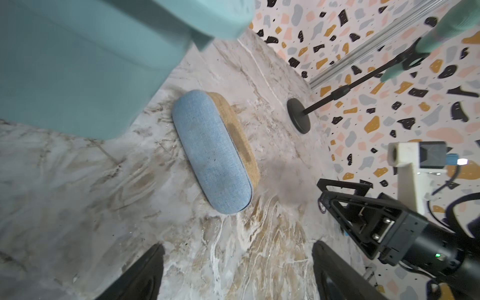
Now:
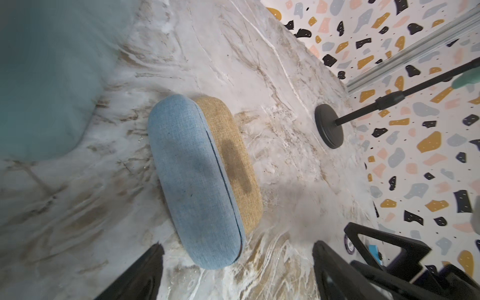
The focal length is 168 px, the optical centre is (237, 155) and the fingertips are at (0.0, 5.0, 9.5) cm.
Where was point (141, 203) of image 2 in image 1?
[175, 171]
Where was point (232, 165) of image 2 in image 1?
[236, 142]
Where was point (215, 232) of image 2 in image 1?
[234, 183]
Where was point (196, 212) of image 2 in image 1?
[219, 172]
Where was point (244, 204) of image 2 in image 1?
[247, 169]
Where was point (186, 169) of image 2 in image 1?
[209, 141]
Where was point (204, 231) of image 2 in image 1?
[226, 184]
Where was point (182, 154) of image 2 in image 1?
[205, 131]
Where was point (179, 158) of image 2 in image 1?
[203, 135]
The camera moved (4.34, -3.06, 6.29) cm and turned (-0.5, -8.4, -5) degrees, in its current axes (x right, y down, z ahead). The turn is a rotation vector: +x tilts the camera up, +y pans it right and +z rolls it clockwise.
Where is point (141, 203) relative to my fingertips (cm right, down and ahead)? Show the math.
Same point in image 1: (175, 171)
Lens distortion: small
Corrected for the turn = (175, 171) rotated by (0.5, 8.4, 5) degrees = (201, 165)
Shift in x = 201 - 141 = 60 px
Pixels from centre = 201 - 237 = -36 px
Depth = (focal length * move right - pixels from centre * move ahead) / shift = (168 * 4.34 - (-36) * 6.29) / 60 = (729.12 - (-226.44)) / 60 = 955.56 / 60 = 15.9 cm
Right of the camera ~ -9.1 cm
Down from the camera ~ 4.2 cm
From the fingertips = (right, down, depth) - fingertips = (-9.1, 4.2, 15.9) - (0.0, 5.0, 9.5) = (-9.1, -0.8, 6.4) cm
Would the fingertips close on that exact spot? no
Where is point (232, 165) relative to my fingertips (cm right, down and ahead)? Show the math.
Same point in image 1: (236, 142)
Lens distortion: small
Corrected for the turn = (236, 142) rotated by (0.5, 8.4, 5) degrees = (262, 141)
Shift in x = 262 - 232 = 30 px
Pixels from centre = 262 - 237 = 25 px
Depth = (focal length * move right - pixels from centre * move ahead) / shift = (168 * 4.34 - 25 * 6.29) / 30 = (729.12 - 157.25) / 30 = 571.87 / 30 = 19.1 cm
Right of the camera ~ -0.5 cm
Down from the camera ~ 1.0 cm
From the fingertips = (right, down, depth) - fingertips = (-0.5, 1.0, 19.1) - (0.0, 5.0, 9.5) = (-0.5, -4.0, 9.6) cm
Would the fingertips close on that exact spot? no
